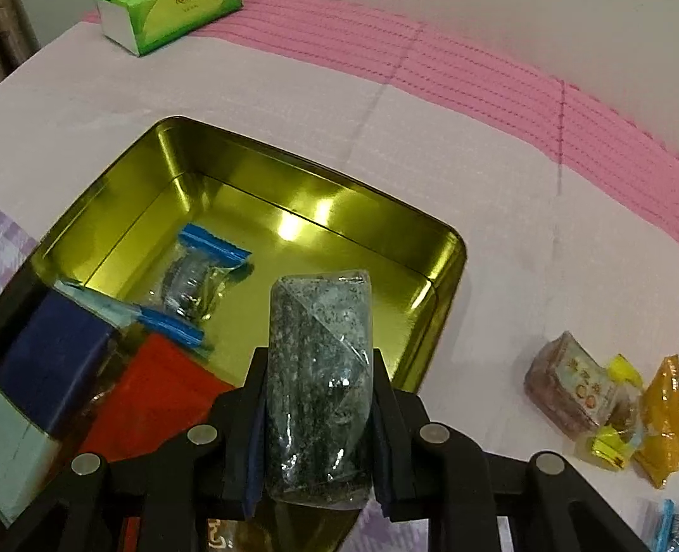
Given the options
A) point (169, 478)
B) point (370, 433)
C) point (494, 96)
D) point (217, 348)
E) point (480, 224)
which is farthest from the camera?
point (494, 96)

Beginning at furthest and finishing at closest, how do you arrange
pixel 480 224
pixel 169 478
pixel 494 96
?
pixel 494 96
pixel 480 224
pixel 169 478

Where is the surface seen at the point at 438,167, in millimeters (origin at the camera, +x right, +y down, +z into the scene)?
(79, -85, 293)

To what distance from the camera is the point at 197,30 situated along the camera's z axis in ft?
1.290

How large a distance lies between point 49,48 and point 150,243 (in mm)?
487

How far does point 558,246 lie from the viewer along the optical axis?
10.38 inches

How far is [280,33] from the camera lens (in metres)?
0.389

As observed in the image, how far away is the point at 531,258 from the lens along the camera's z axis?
10.13 inches

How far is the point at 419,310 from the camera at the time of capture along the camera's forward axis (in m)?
0.226

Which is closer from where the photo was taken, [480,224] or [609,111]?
[480,224]

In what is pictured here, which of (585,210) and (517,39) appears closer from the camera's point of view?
(585,210)

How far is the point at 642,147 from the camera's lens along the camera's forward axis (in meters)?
0.333

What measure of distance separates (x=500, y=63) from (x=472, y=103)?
111 mm

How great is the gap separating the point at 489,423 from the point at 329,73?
13.15 inches

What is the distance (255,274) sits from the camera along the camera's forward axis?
9.06 inches

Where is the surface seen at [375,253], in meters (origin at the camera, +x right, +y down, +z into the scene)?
(0.023, -0.014, 0.243)

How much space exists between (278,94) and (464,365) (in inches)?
10.86

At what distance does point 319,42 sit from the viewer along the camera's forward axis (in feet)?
1.244

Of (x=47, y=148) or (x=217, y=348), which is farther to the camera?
(x=47, y=148)

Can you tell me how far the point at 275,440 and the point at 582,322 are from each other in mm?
233

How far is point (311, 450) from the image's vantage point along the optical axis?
9.0 centimetres

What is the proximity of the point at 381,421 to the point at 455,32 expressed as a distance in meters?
0.460

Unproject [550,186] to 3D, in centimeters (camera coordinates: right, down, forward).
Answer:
(18.4, -7.5, 29.5)
